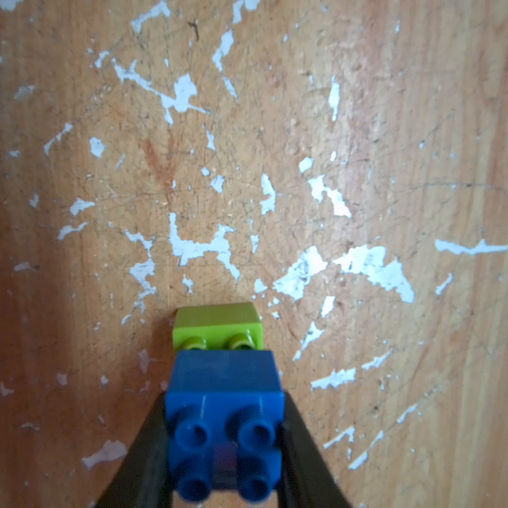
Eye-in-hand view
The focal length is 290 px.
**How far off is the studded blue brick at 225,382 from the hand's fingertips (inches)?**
0.9 in from the fingertips.

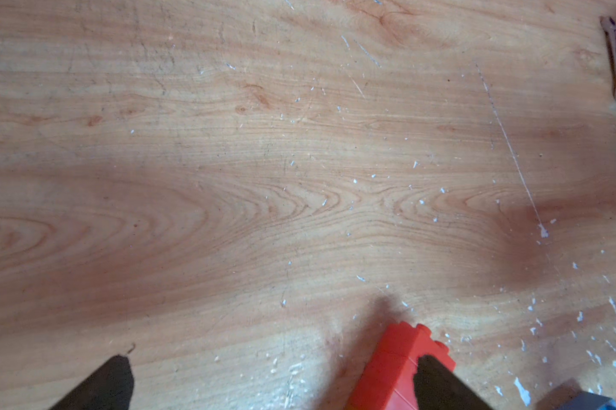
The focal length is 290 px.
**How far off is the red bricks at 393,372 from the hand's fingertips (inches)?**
4.5 in from the fingertips.

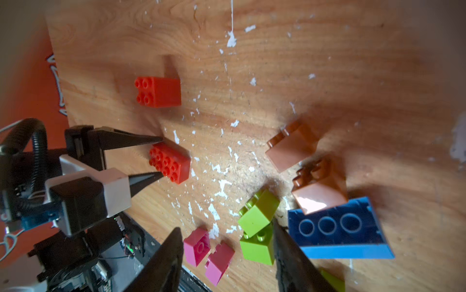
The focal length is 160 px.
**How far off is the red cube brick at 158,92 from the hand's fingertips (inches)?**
6.3 in from the fingertips.

